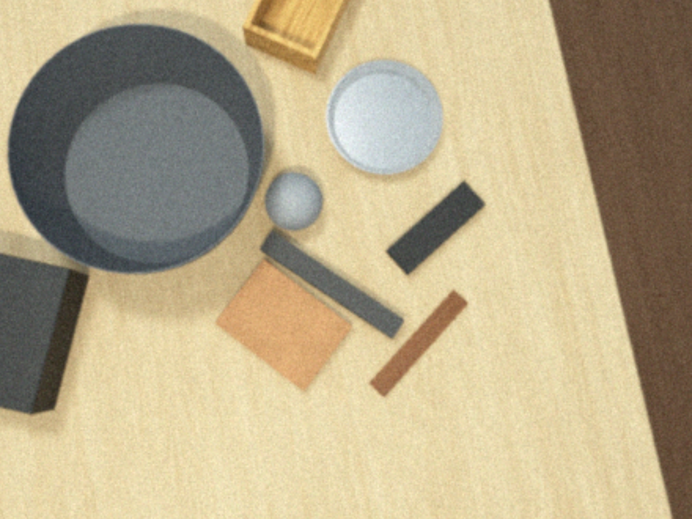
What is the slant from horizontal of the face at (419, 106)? 1 deg
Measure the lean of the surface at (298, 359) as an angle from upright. 90 deg
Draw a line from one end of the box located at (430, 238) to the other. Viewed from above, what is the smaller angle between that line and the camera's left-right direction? 42 deg
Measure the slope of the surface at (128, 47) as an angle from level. 81 deg
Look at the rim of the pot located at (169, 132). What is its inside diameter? 8.8 inches
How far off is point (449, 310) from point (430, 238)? 2.9 inches
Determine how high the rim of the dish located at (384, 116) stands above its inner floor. 0.6 inches
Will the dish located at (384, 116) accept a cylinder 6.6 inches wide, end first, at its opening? No
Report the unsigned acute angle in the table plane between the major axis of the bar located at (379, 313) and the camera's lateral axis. 34 deg
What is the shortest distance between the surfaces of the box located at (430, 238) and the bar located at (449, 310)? 1.6 inches
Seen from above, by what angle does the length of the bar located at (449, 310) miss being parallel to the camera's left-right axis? 47 deg
